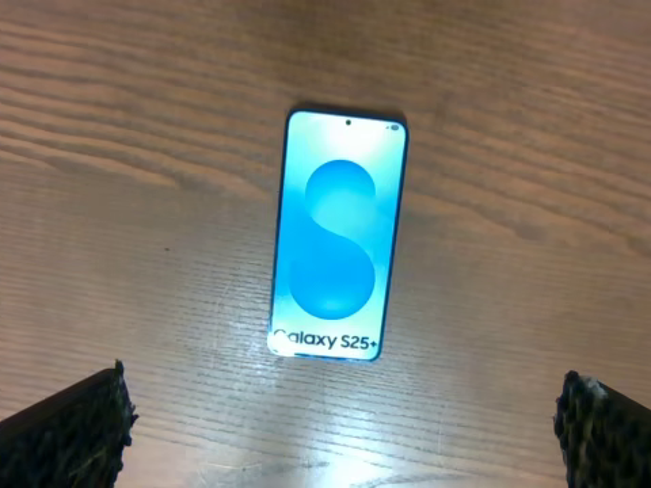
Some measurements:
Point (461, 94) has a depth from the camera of 27.0 cm.
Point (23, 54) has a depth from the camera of 26.8 cm.
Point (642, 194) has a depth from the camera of 28.1 cm.
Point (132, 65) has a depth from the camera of 26.8 cm.
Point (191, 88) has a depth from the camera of 27.1 cm.
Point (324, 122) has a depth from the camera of 26.5 cm.
